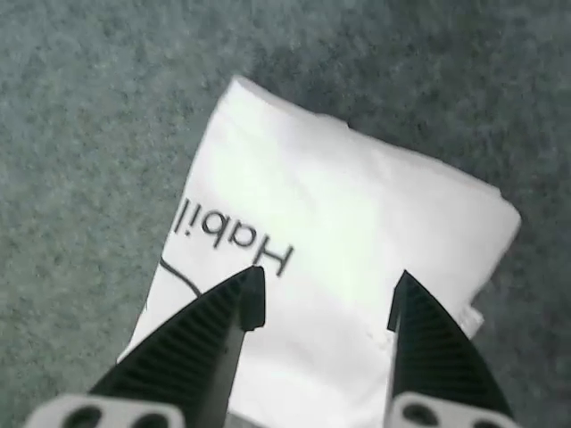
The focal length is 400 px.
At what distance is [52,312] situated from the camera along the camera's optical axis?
0.266 m

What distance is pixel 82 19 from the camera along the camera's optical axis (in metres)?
0.231

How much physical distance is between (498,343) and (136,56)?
0.248 metres

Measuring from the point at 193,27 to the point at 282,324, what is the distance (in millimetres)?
171

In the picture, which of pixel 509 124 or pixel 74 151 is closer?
pixel 509 124

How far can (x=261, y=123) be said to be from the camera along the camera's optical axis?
215 mm

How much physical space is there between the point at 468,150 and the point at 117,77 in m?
0.194

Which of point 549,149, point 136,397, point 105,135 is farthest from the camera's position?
point 105,135

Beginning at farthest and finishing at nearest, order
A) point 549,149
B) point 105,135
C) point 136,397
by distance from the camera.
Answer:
point 105,135 → point 549,149 → point 136,397

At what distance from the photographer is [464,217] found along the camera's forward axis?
0.201m

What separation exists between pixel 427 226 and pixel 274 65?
0.115m

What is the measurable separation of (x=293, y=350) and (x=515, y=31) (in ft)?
0.646

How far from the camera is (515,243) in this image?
0.658 ft

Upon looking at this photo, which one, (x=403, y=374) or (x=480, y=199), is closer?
(x=403, y=374)

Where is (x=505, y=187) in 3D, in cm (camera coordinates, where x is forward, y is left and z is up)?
(19.8, -10.8, 1.2)

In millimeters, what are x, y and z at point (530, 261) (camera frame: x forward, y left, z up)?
(200, -122, -25)

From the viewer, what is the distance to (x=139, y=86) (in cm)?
23.0

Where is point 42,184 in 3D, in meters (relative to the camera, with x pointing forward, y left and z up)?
(0.257, 0.152, 0.017)

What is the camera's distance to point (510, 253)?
0.201 metres

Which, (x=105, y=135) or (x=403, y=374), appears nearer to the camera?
(x=403, y=374)

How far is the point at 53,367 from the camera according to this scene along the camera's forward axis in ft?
0.894

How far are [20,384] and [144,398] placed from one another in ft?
0.882

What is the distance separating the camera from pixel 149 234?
242 millimetres
